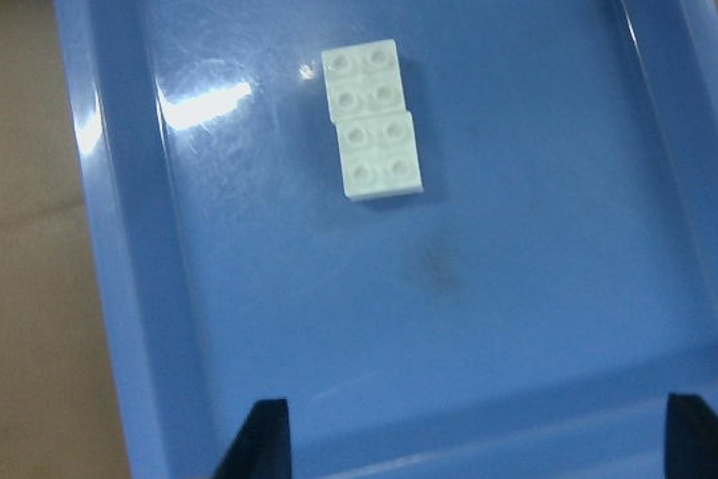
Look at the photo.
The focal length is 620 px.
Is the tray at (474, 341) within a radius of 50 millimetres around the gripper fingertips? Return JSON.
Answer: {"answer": false}
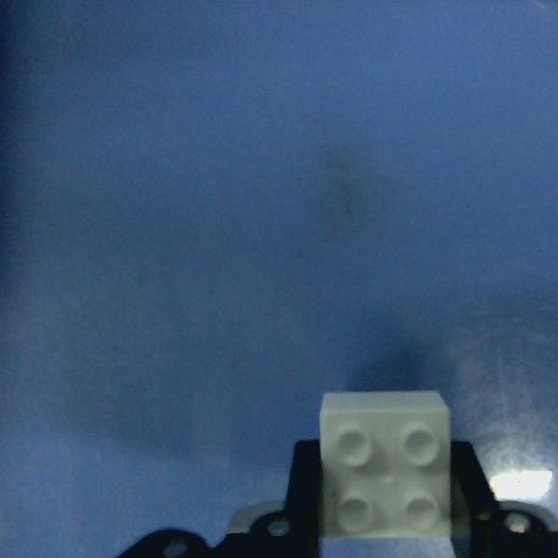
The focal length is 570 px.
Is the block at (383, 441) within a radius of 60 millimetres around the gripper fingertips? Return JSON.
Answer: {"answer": true}
